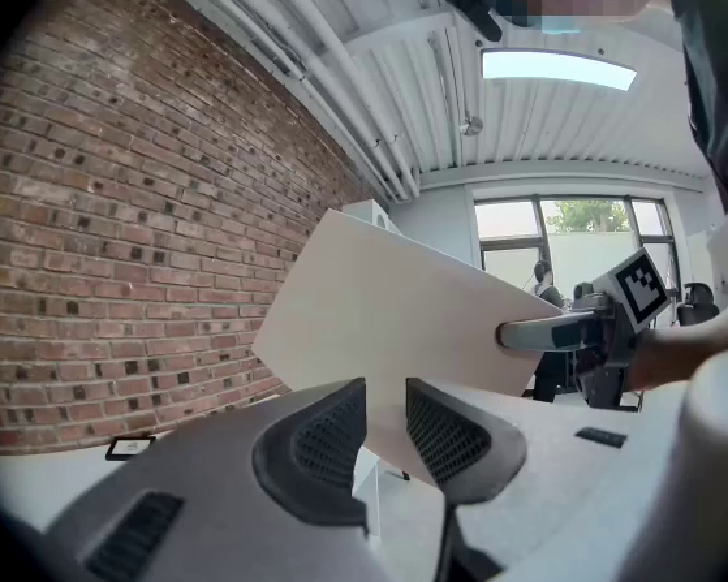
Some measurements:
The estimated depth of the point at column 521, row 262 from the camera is 2.22 m.
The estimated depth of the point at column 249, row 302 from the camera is 0.83 m.
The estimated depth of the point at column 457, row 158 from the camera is 2.00 m.
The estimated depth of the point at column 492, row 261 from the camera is 2.38 m.
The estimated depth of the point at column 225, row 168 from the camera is 0.69 m.
